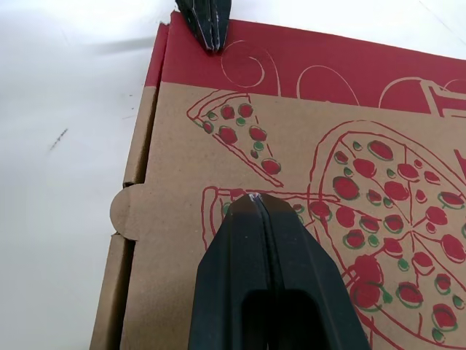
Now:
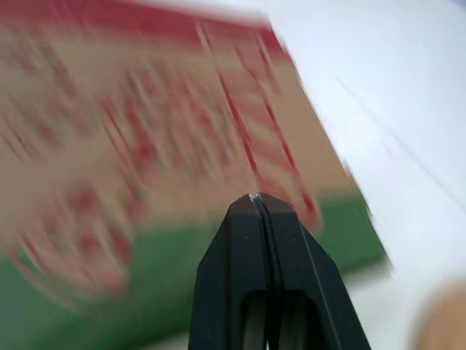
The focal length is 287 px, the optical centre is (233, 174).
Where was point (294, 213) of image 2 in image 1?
on the gripper
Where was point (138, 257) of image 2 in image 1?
out of view
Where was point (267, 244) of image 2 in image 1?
on the gripper
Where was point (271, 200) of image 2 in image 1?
on the gripper
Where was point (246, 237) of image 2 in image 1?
on the gripper
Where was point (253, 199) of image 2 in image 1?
on the gripper
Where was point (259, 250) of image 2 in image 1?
on the gripper
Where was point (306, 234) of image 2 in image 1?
on the gripper
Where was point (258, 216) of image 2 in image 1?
on the gripper
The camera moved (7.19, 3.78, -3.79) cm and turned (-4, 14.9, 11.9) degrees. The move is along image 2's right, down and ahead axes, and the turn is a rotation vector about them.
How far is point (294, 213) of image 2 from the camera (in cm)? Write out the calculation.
Same point in image 1: it moves with the camera, so can't triangulate
Depth ≈ 7.6 cm
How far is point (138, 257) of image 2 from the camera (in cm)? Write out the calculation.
Same point in image 1: out of view, so can't triangulate
Depth ≈ 11.3 cm
